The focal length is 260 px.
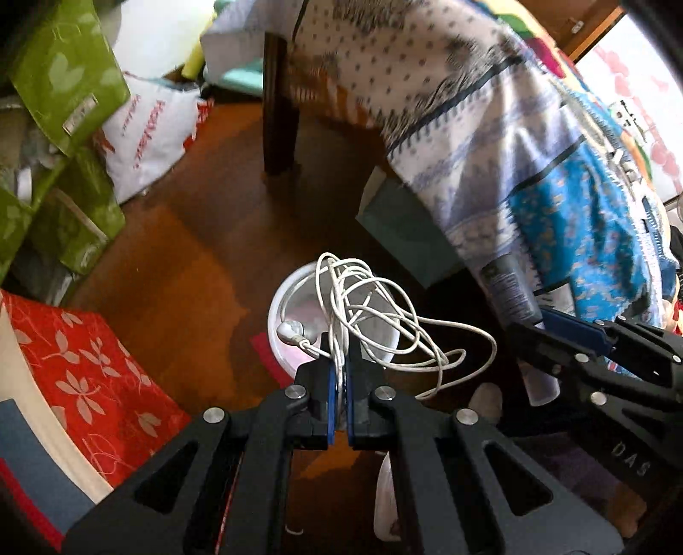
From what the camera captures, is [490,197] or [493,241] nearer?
[490,197]

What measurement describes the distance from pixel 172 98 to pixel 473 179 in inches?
24.58

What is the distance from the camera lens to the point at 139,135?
0.39 meters

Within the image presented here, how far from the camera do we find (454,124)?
17.8 centimetres

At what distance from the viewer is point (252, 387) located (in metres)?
0.47

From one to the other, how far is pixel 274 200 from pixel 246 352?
1.117ft

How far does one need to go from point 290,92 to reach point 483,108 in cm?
25.0

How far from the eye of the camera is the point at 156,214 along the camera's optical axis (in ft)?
1.64

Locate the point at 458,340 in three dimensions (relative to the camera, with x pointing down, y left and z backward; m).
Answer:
(0.161, -0.288, -0.592)

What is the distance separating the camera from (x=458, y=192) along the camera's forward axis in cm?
22.8

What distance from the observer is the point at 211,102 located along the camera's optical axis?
0.56 metres

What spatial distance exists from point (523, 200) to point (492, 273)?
5.86 inches

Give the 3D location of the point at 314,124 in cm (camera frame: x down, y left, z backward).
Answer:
(-43.0, 7.7, -65.9)

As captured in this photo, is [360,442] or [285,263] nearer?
[360,442]

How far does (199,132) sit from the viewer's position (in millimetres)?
570

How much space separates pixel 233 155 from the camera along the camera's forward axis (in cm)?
57.9

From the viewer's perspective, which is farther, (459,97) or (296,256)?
(296,256)

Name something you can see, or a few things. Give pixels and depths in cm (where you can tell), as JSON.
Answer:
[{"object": "teal paper bag", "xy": [401, 222], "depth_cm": 51.1}, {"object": "patterned blanket", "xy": [512, 150], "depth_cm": 18.6}, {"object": "red floral box", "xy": [86, 376]}, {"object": "dark wooden leg", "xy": [280, 120], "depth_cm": 40.3}, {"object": "tangled white earphone cable", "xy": [376, 308]}, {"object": "white plastic bag", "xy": [145, 137], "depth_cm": 40.4}]
